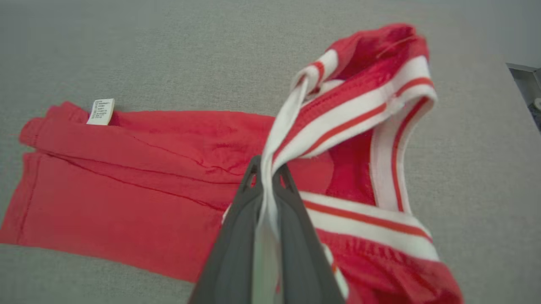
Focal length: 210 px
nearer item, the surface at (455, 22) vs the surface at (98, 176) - the surface at (98, 176)
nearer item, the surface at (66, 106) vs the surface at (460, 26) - the surface at (66, 106)
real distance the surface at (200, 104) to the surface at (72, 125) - 13.1cm
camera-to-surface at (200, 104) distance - 23.0cm
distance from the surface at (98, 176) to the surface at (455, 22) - 50.4cm
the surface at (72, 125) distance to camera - 20.4cm
